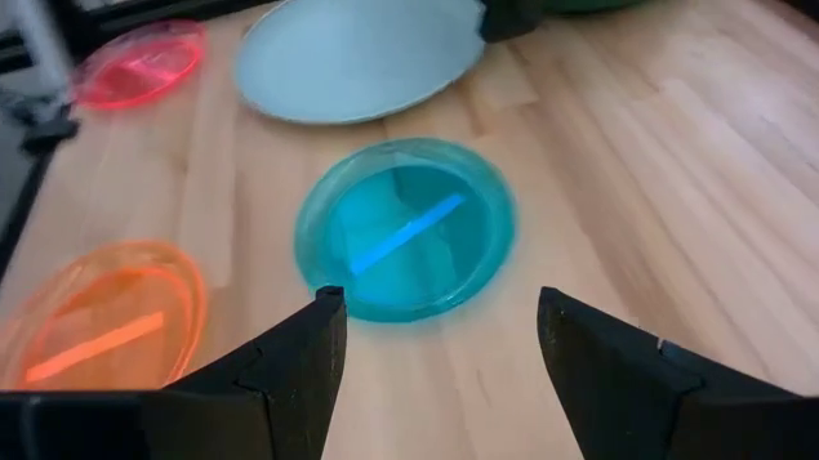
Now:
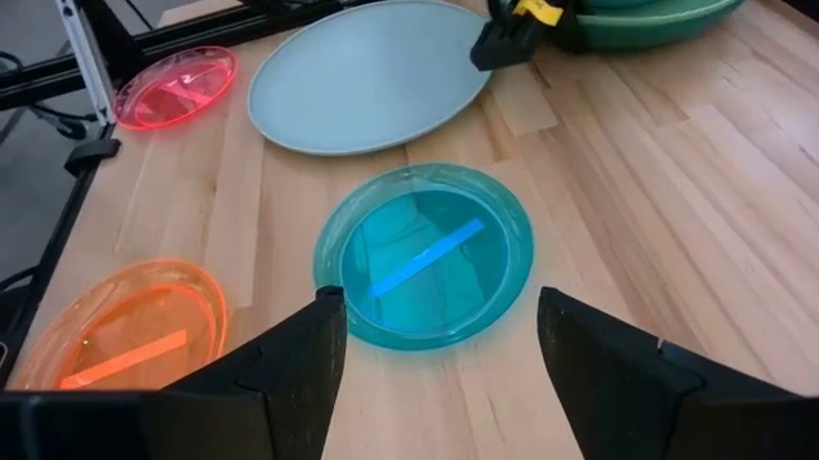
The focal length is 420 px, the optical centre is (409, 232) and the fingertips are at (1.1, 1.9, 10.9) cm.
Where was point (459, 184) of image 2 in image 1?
[441, 159]
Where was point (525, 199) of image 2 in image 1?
[507, 173]
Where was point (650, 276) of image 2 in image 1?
[629, 247]
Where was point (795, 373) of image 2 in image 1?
[774, 344]
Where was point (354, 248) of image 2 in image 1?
[335, 223]
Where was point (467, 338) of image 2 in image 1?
[451, 308]
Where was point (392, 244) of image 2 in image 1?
[375, 218]
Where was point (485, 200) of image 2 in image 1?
[467, 175]
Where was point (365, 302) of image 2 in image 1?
[348, 277]
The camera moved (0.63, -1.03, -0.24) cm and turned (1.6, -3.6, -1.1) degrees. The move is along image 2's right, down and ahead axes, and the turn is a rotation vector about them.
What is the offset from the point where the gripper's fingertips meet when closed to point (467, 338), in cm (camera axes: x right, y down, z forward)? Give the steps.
Match in image 1: (451, 308)
Lens distortion: small
With the camera's turn undone = (451, 308) rotated by (-1.6, 3.6, 1.1) degrees = (477, 322)
Shift in y = 322 - 338 = -16 px
Pixels from centre = 322 - 232 = 90 px
Depth = (focal length * move down - pixels from centre * move ahead) / shift = (420 * (-1.03) - 90 * (-0.24)) / (-16) = (-432.6 - (-21.6)) / (-16) = -411 / (-16) = 25.7 cm
Right of the camera = (x - centre x) * depth / focal length = (467 - 409) * 25.7 / 420 = 3.5 cm
Down from the camera = (y - centre y) * depth / focal length = (338 - 232) * 25.7 / 420 = 6.5 cm
Offset = (right, down, depth) - fingertips = (3.5, 6.5, 25.7) - (1.1, 1.9, 10.9) = (2.4, 4.6, 14.8) cm
Between the fingers? no
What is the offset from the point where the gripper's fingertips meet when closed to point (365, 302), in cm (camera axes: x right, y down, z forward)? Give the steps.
Match in image 1: (348, 277)
Lens distortion: small
With the camera's turn undone = (348, 277) rotated by (-1.6, 3.6, 1.1) degrees = (374, 288)
Shift in y = 288 - 302 = -14 px
Pixels from centre = 288 - 232 = 56 px
Depth = (focal length * move down - pixels from centre * move ahead) / shift = (420 * (-1.03) - 56 * (-0.24)) / (-14) = (-432.6 - (-13.44)) / (-14) = -419.16 / (-14) = 29.9 cm
Right of the camera = (x - centre x) * depth / focal length = (365 - 409) * 29.9 / 420 = -3.1 cm
Down from the camera = (y - centre y) * depth / focal length = (302 - 232) * 29.9 / 420 = 5.0 cm
Offset = (right, down, depth) - fingertips = (-3.1, 5.0, 29.9) - (1.1, 1.9, 10.9) = (-4.2, 3.1, 19.0) cm
Between the fingers? no
